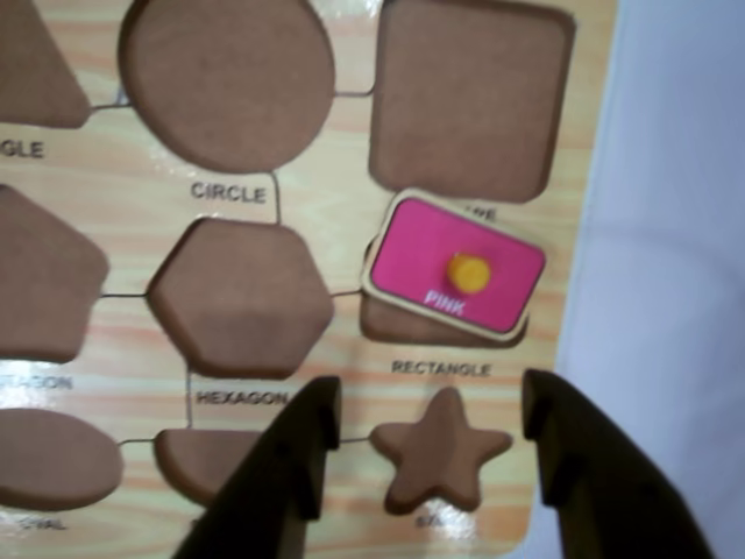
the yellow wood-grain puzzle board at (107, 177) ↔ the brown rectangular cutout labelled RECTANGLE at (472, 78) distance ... 14 cm.
